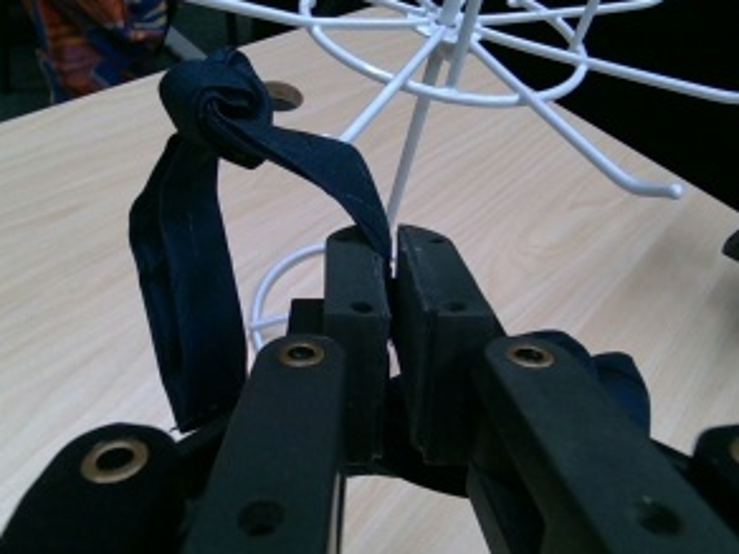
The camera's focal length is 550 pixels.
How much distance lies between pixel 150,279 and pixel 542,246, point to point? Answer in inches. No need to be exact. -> approximately 15 inches
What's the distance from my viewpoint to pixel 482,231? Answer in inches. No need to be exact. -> approximately 17 inches
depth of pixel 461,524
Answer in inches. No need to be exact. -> approximately 11 inches
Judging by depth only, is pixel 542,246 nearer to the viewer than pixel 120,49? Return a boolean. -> true
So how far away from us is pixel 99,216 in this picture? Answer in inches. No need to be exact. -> approximately 15 inches
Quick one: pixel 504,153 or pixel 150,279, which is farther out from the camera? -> pixel 504,153
